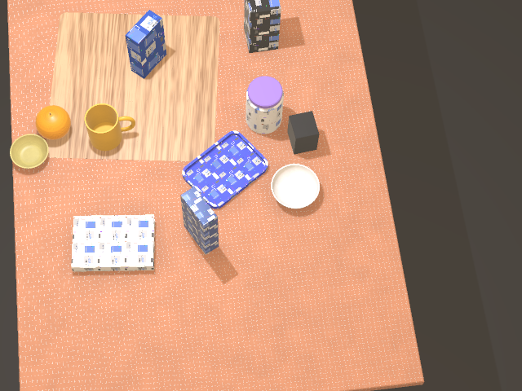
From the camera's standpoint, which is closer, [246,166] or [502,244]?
[246,166]

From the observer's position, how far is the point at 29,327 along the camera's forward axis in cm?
231.5

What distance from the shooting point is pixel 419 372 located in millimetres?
2294

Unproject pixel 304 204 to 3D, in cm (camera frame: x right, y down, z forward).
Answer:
(10.2, 2.2, 243.2)

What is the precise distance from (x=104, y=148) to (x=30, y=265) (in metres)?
0.33

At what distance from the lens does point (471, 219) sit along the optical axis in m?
3.31

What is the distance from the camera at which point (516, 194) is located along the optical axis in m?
3.35

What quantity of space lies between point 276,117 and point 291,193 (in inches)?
7.18

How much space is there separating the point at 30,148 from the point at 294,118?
2.079 feet

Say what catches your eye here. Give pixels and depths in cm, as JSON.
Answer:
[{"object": "bowl", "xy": [295, 186], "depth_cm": 246.3}]

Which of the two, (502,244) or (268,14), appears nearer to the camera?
(268,14)

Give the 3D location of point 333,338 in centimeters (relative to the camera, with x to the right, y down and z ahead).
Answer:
(16.1, 31.8, 232.0)

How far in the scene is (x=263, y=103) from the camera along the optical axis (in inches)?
94.29

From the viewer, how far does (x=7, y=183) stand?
10.901 feet

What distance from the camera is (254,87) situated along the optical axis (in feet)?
7.91

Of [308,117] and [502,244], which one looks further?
[502,244]

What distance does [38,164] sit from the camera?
8.022ft

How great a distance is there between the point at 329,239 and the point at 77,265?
58.0 cm
